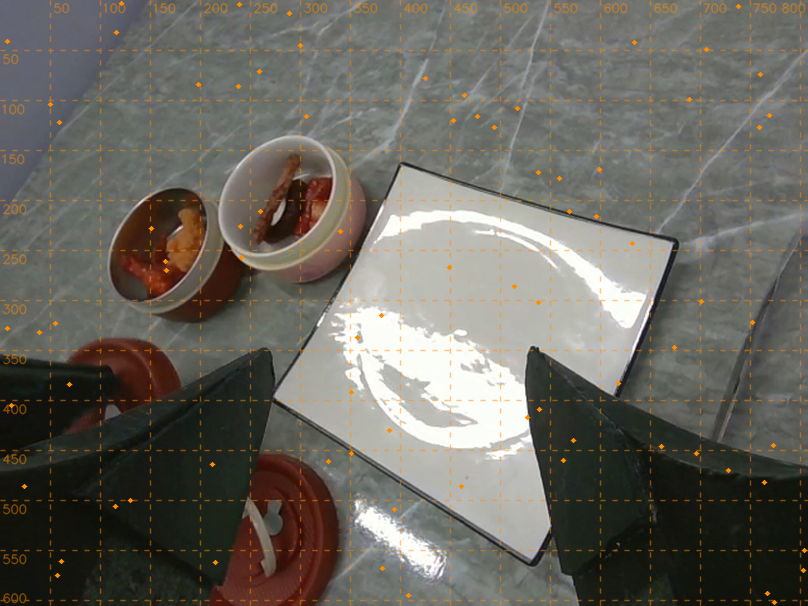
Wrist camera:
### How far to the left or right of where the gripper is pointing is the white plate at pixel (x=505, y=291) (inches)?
2.7 in to the right.

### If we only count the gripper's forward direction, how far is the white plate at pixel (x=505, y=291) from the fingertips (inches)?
Approx. 5.8 in.

